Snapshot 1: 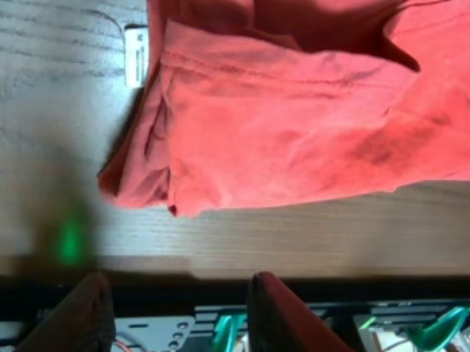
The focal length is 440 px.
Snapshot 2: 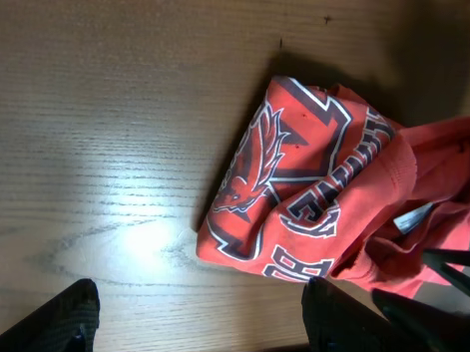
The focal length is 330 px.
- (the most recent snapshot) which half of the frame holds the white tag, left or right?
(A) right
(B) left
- (A) right
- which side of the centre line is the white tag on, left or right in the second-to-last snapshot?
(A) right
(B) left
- (B) left
